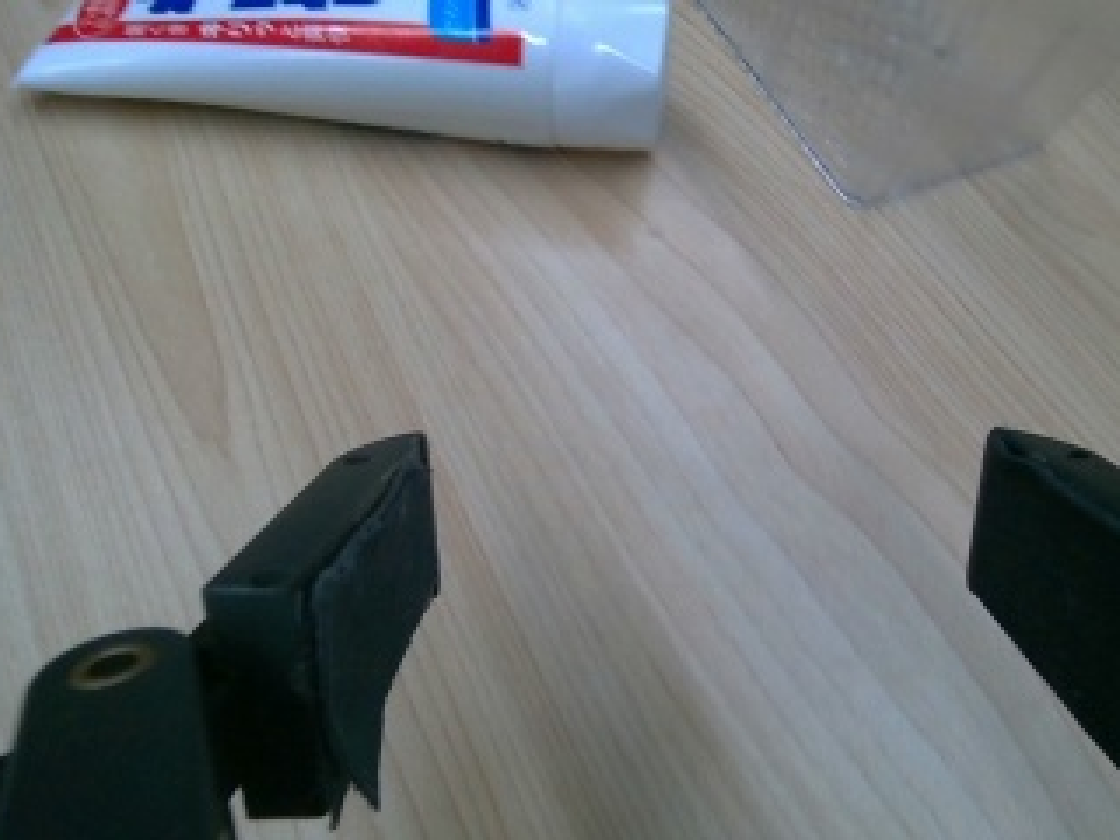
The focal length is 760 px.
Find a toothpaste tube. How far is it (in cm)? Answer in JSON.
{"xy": [509, 71], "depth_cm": 17.6}
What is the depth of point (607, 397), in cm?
17.5
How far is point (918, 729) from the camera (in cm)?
15.3
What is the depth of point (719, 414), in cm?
17.7
